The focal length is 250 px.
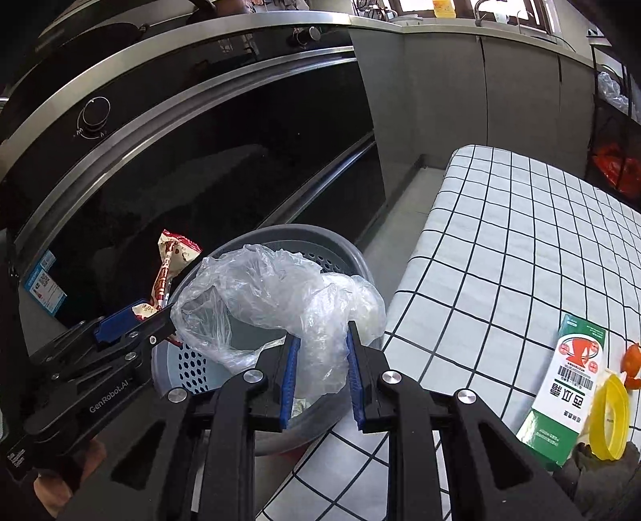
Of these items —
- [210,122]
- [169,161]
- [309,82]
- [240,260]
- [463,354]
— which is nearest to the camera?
[240,260]

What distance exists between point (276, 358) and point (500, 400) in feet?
0.570

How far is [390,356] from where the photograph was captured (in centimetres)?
18.7

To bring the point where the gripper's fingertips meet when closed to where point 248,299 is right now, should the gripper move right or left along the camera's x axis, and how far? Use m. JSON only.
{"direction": "left", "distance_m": 0.039}

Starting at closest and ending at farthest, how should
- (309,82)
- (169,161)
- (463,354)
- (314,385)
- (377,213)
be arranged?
(314,385), (463,354), (169,161), (309,82), (377,213)

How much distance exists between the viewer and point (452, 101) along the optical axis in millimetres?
790

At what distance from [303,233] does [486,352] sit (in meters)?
0.236

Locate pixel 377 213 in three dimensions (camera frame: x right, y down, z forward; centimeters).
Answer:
(20.4, -22.3, 87.5)

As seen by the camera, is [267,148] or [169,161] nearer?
[169,161]

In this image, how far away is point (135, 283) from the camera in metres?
0.299

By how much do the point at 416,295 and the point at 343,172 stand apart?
511 millimetres

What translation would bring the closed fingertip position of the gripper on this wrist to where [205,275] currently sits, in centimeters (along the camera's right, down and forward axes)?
(-6.7, -3.6, 0.0)

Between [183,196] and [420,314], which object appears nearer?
[420,314]

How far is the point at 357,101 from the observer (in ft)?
1.896

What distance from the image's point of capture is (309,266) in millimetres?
138

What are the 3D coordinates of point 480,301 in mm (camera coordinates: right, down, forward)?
(147, 26, 193)

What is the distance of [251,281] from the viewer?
0.127 meters

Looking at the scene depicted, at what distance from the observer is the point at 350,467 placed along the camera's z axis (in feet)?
0.448

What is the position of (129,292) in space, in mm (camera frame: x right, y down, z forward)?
(-295, 28, 292)

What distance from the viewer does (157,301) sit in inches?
6.34

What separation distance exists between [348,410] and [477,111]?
1.209 metres

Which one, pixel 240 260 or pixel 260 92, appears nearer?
pixel 240 260

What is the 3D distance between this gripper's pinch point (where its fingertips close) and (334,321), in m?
0.017

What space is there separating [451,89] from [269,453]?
1279mm

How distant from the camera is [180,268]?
0.612 ft

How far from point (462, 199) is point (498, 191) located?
73mm

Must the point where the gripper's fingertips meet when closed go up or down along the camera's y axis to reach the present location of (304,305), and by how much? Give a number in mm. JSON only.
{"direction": "up", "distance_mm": 21}
